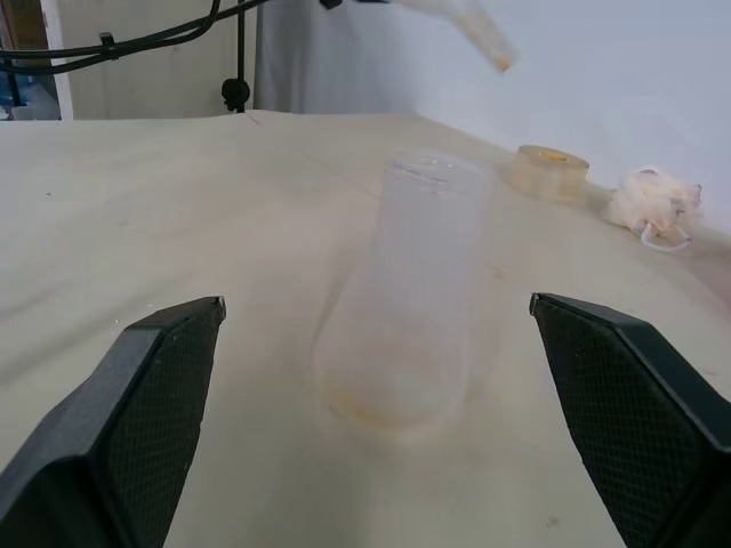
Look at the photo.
the spot at pixel (142, 393) vs the spot at pixel (211, 308) nearer: the spot at pixel (142, 393)
depth at the spot at pixel (634, 349): 70mm
depth of the spot at pixel (193, 333): 84mm
measured depth of the spot at pixel (671, 348): 70mm
viewer distance to the spot at pixel (585, 422): 81mm
camera depth of the spot at pixel (570, 378): 87mm
the spot at pixel (193, 333) to the spot at pixel (142, 393) dist: 21mm
